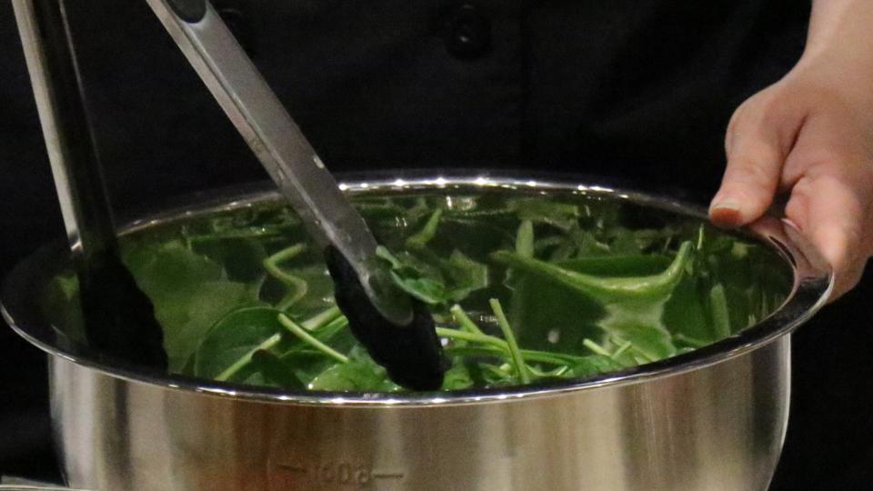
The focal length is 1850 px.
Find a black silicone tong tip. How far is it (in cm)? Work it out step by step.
Location: (388, 337)
Endpoints: (325, 254), (441, 385)
Span in the image = √((441 - 325)² + (385 - 254)²) = 175 px
Actual span ≈ 7.3 cm
Depth = focal length × actual span / span in the image = 1850 × 7.3 / 175 = 77.2 cm
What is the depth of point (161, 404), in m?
0.675
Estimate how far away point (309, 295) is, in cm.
89.6
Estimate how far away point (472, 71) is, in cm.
94.7
